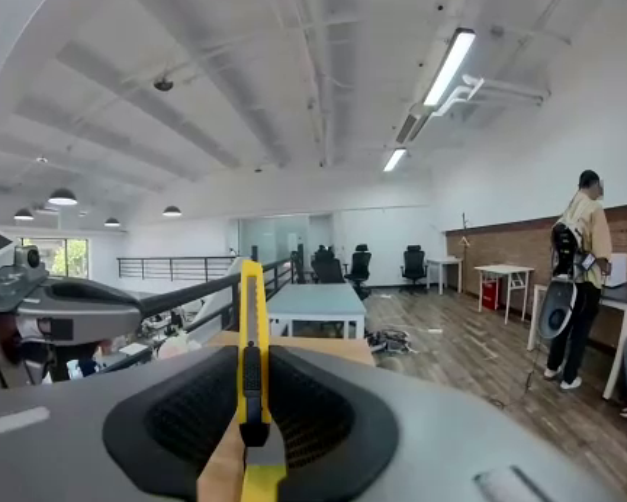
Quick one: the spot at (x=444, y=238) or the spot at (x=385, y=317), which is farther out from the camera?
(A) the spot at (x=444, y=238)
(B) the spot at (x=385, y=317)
A
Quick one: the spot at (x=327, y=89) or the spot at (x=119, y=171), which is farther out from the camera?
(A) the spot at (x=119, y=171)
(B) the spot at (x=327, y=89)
A
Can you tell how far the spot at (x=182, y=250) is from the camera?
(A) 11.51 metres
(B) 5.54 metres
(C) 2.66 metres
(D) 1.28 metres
B
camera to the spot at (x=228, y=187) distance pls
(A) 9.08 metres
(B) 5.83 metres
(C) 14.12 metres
B
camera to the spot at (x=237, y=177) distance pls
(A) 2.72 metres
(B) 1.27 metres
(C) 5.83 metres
C
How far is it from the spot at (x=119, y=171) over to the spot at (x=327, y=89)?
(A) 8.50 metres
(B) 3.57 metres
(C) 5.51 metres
C
